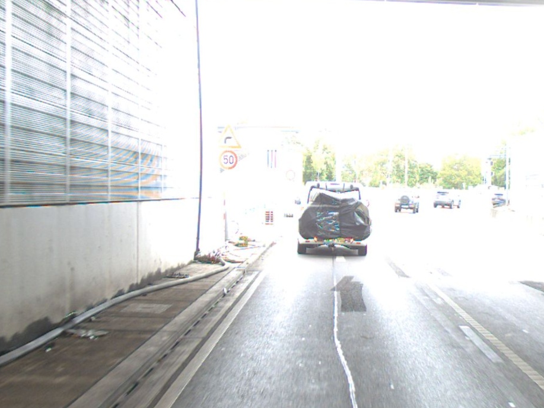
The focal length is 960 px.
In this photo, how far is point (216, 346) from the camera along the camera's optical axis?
9.95 metres

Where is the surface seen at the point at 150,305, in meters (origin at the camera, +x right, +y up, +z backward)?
(-1.61, -1.29, -13.12)

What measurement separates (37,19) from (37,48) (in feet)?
0.92

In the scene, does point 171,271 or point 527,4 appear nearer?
point 171,271

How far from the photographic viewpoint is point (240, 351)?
376 inches

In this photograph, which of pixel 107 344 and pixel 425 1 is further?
pixel 425 1

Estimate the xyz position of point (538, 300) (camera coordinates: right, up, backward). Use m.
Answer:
(4.10, -1.42, -14.42)

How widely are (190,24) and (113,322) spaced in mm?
9880

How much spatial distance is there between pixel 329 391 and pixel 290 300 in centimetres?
648

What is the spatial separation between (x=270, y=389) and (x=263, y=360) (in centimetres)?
142

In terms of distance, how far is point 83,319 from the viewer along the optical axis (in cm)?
1123

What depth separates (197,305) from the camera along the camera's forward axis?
13.0 meters

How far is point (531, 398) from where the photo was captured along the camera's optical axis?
291 inches

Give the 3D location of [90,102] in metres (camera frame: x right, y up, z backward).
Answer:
(-2.19, 1.18, -12.00)

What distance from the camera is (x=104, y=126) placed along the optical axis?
12.7m

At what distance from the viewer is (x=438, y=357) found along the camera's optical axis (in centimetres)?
925

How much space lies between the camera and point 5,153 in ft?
29.7

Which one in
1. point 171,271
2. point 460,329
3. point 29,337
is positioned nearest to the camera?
point 29,337

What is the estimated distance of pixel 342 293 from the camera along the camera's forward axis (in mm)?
15218

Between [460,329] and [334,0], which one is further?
[334,0]

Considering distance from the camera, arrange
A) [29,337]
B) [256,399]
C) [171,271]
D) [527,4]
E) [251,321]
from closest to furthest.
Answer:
1. [256,399]
2. [29,337]
3. [251,321]
4. [171,271]
5. [527,4]

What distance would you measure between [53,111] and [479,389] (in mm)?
5402

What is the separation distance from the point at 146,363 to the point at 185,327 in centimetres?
232
